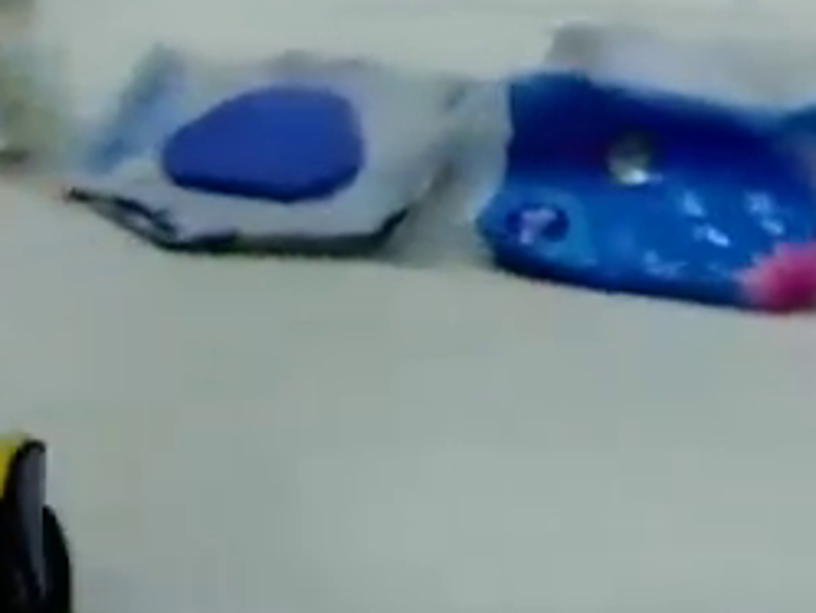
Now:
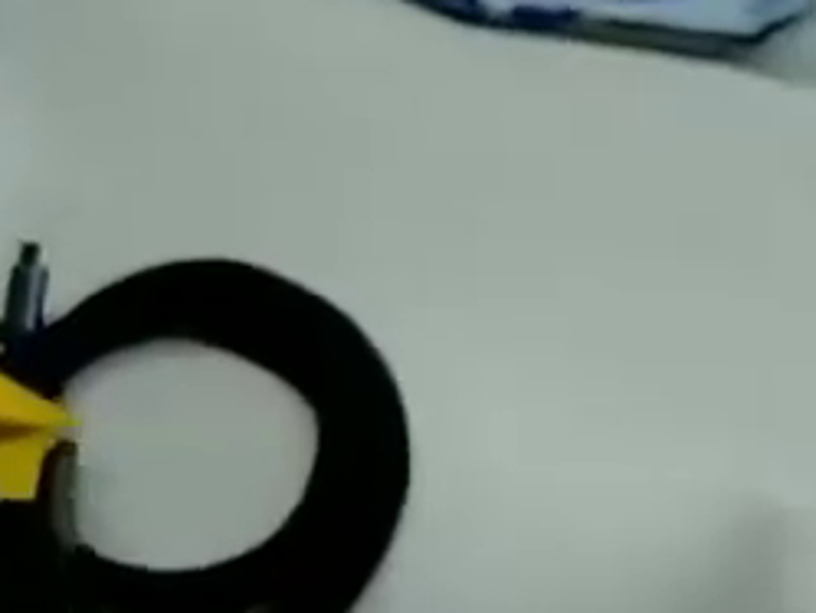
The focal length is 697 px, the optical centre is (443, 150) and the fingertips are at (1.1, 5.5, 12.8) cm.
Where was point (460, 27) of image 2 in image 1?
[170, 256]
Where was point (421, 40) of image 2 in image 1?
[141, 273]
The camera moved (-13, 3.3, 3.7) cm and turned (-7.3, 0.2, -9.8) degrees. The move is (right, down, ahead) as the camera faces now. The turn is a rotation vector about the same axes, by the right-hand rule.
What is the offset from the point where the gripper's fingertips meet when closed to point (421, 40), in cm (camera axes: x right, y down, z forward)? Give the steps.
In image 1: (141, 273)
Lens distortion: too large to triangulate
Estimated depth: about 24.2 cm
Right of the camera = (x - centre x) * depth / focal length = (421 - 443) * 24.2 / 697 = -0.8 cm
Down from the camera = (y - centre y) * depth / focal length = (40 - 150) * 24.2 / 697 = -3.8 cm
Offset = (right, down, depth) - fingertips = (-0.8, -3.8, 24.2) - (1.1, 5.5, 12.8) = (-1.9, -9.3, 11.4) cm
Between the fingers? no
